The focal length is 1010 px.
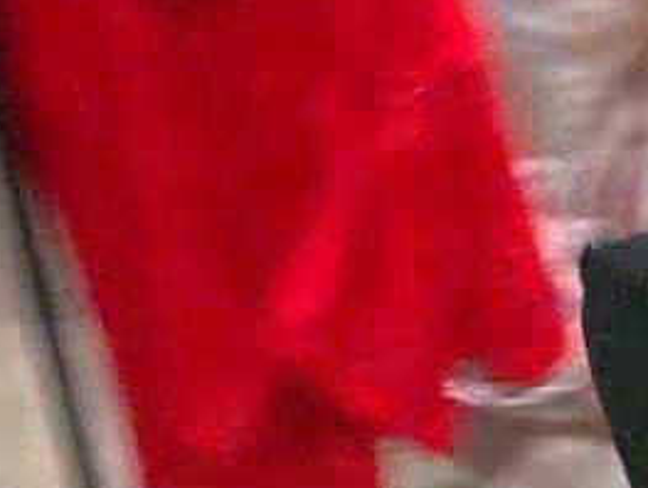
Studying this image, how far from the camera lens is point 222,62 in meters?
0.47

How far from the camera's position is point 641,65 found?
1.602ft

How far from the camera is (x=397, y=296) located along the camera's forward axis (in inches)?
17.13

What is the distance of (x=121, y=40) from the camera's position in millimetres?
528

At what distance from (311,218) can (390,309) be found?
0.05 metres

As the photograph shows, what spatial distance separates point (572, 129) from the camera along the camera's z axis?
1.667 ft

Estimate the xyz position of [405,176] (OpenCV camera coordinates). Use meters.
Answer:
(0.032, -0.027, 0.410)

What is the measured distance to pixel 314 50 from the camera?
0.42 metres

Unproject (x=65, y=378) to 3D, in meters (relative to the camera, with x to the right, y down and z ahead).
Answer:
(-0.166, 0.087, 0.634)

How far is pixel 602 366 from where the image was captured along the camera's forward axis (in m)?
0.10

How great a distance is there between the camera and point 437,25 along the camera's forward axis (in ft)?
1.25

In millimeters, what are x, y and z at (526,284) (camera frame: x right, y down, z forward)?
(83, 17, 434)

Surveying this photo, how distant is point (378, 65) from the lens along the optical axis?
401 mm
